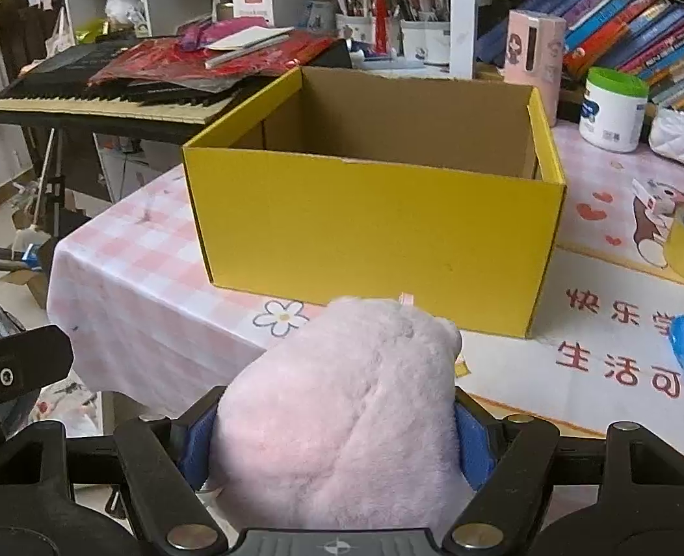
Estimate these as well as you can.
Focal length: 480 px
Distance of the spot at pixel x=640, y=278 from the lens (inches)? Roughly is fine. In this image, the depth of the spot at pixel x=640, y=278 is roughly 14 inches.
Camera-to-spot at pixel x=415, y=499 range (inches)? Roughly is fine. By my estimate, the spot at pixel x=415, y=499 is 4 inches from the camera.
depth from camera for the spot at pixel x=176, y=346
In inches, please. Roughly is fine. The camera is separated from the spot at pixel x=176, y=346 by 15 inches.
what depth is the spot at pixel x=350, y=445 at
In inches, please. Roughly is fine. Along the camera's viewing axis, the spot at pixel x=350, y=445 is 4 inches out.
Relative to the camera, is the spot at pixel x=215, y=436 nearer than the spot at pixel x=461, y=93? Yes
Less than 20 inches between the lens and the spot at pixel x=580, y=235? Yes
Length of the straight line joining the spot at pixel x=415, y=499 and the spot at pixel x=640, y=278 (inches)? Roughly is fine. The direct distance between the spot at pixel x=415, y=499 and the spot at pixel x=640, y=278 works out to 14 inches.
